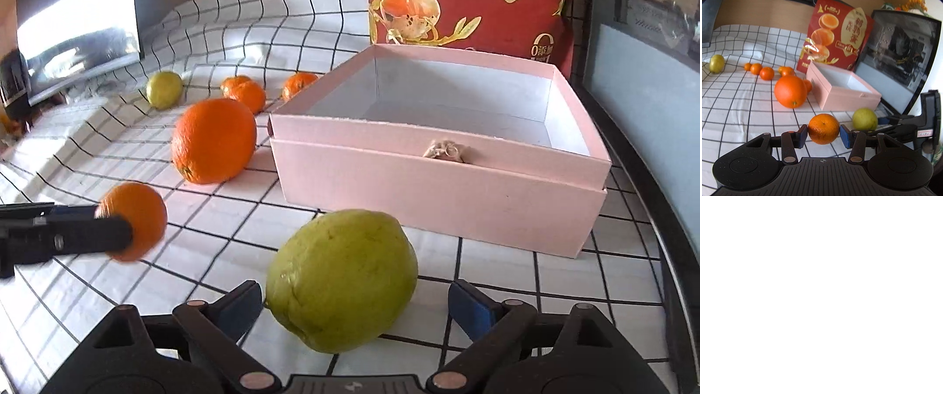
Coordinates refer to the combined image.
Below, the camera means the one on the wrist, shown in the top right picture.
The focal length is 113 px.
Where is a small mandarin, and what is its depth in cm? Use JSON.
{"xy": [823, 129], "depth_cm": 12.7}
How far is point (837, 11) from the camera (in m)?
0.35
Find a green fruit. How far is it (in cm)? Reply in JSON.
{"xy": [864, 119], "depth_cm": 22.2}
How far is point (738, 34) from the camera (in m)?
0.31
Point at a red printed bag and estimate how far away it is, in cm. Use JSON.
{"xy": [837, 34], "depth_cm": 39.0}
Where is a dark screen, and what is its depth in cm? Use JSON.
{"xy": [897, 60], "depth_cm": 37.7}
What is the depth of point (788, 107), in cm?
22.3
